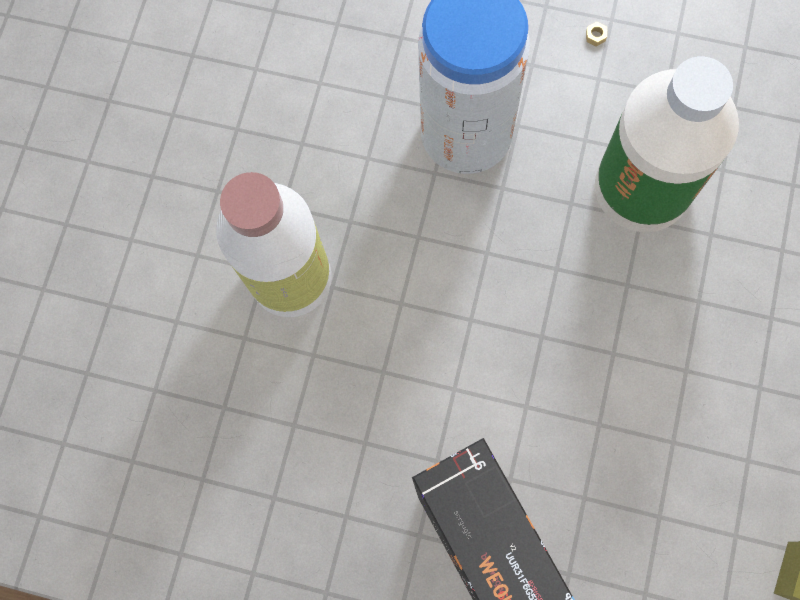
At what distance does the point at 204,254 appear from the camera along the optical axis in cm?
62.5

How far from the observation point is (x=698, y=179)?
1.755ft

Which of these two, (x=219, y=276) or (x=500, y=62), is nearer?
(x=500, y=62)

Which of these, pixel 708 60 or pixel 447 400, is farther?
pixel 447 400

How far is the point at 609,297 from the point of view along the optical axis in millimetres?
608

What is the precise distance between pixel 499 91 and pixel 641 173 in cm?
9.3

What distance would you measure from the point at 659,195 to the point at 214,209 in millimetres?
281

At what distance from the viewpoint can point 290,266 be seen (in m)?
0.52

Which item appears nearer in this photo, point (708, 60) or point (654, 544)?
point (708, 60)

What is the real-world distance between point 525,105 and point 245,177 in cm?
23.5

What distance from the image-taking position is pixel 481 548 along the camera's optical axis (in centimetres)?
40.0

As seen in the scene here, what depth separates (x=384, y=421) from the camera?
59.4 centimetres

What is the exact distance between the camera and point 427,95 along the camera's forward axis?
54.8 cm

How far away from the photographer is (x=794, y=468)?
22.78 inches

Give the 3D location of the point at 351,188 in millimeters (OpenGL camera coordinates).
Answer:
(-32, 73, -632)

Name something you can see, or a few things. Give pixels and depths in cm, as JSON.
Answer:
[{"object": "jar", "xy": [471, 80], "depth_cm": 50.6}]

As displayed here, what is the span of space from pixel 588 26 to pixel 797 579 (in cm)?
36.8

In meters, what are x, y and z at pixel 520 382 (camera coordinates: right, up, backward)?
(0.074, -0.051, -0.597)
